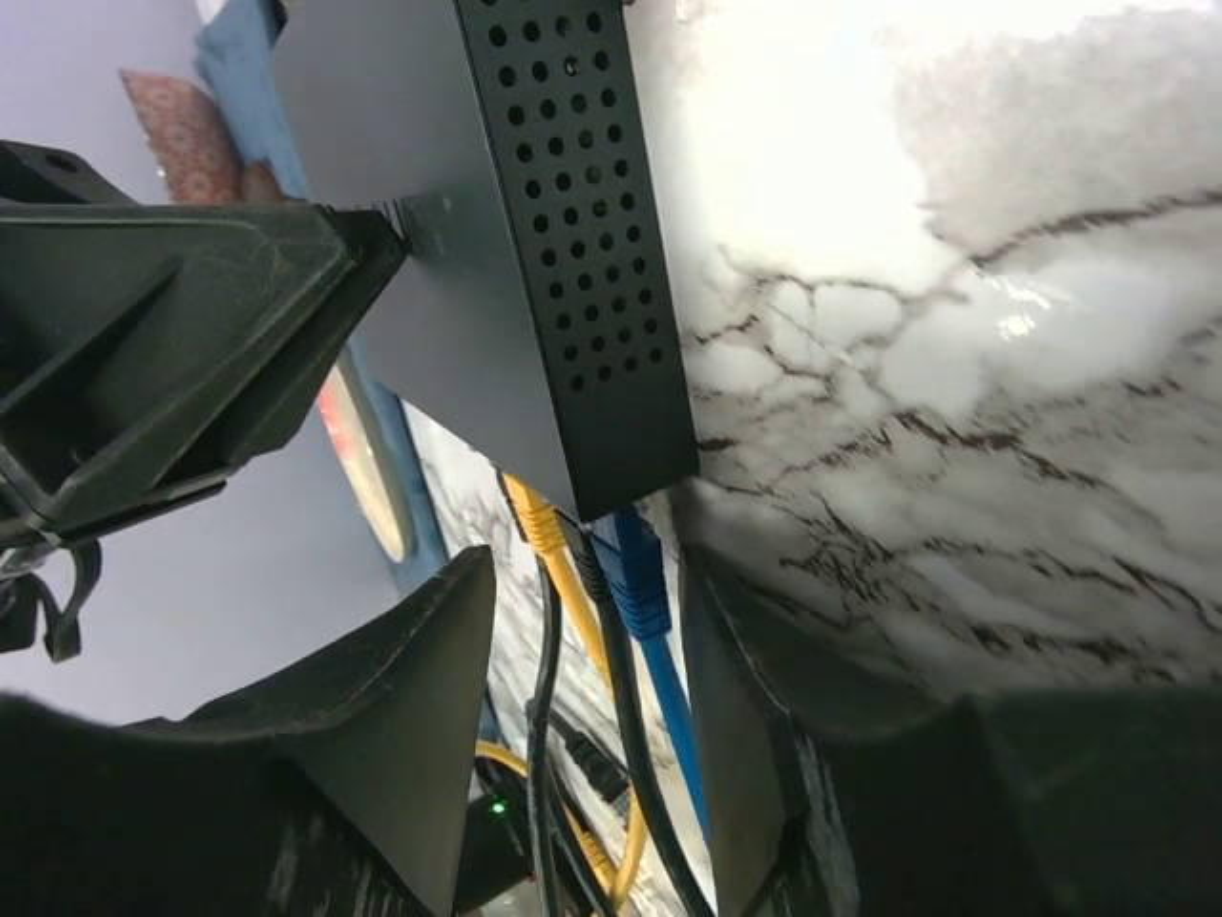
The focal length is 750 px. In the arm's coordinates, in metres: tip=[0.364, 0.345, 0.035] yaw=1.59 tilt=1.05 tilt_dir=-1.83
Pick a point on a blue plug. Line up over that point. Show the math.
Blue plug: at (640, 574)
Where the gripper would land: (597, 556)
Error right in the picture ≈ 0.011 m
Error up in the picture ≈ 0.003 m
Picture right, in the arm's axes = (cos(yaw), sin(yaw)) = (cos(1.59), sin(1.59)) = (-0.019, 1.000)
Picture up, in the arm's axes = (-sin(yaw), cos(yaw)) = (-1.000, -0.019)
Move = error right × picture right + error up × picture up = 0.011 × (-0.019, 1.000) + 0.003 × (-1.000, -0.019) = (-0.003, 0.011) m
Goal = tip + move = (0.364, 0.345) + (-0.003, 0.011) = (0.361, 0.356) m
Distance to move = √((-0.003)² + 0.011²) = 0.011 m
Lined up before the move (within 0.02 m)? 0.011 < 0.02, so yes
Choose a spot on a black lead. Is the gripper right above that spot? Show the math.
Black lead: at (623, 677)
Where the gripper would land: (597, 556)
Error right in the picture ≈ 0.000 m
Error up in the picture ≈ -0.040 m
Picture right, in the arm's axes = (cos(yaw), sin(yaw)) = (cos(1.59), sin(1.59)) = (-0.019, 1.000)
Picture up, in the arm's axes = (-sin(yaw), cos(yaw)) = (-1.000, -0.019)
Move = error right × picture right + error up × picture up = 0.000 × (-0.019, 1.000) + (-0.040) × (-1.000, -0.019) = (0.040, 0.001) m
Goal = tip + move = (0.364, 0.345) + (0.040, 0.001) = (0.404, 0.346) m
Distance to move = √(0.040² + 0.001²) = 0.040 m
Lined up (within 0.02 m)? 0.040 ≥ 0.02, so no
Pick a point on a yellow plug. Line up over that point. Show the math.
Yellow plug: at (535, 520)
Where the gripper would land: (597, 556)
Error right in the picture ≈ -0.033 m
Error up in the picture ≈ -0.015 m (measured in the arm's xy plane; from this camera angle, the point appears above the landing spot)
Picture right, in the arm's axes = (cos(yaw), sin(yaw)) = (cos(1.59), sin(1.59)) = (-0.019, 1.000)
Picture up, in the arm's axes = (-sin(yaw), cos(yaw)) = (-1.000, -0.019)
Move = error right × picture right + error up × picture up = -0.033 × (-0.019, 1.000) + (-0.015) × (-1.000, -0.019) = (0.016, -0.033) m
Goal = tip + move = (0.364, 0.345) + (0.016, -0.033) = (0.380, 0.312) m
Distance to move = √(0.016² + (-0.033)²) = 0.037 m
Lined up before the move (within 0.02 m)? 0.037 ≥ 0.02, so no
